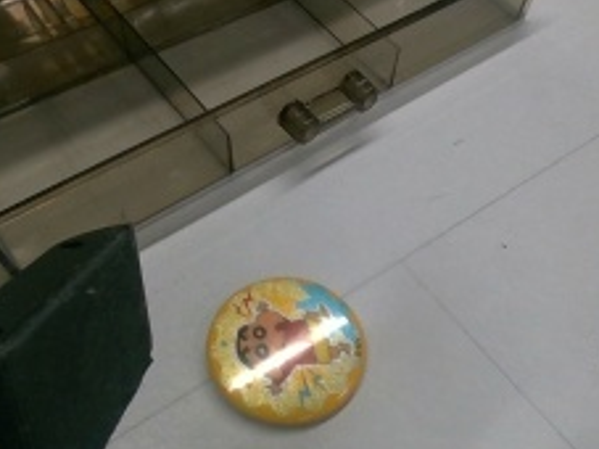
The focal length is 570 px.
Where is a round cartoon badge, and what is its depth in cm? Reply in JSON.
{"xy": [288, 347], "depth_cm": 15.6}
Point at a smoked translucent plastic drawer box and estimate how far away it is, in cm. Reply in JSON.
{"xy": [77, 106], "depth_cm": 20.0}
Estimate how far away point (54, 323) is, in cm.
6.9
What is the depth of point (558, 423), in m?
0.158
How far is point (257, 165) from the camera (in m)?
0.193
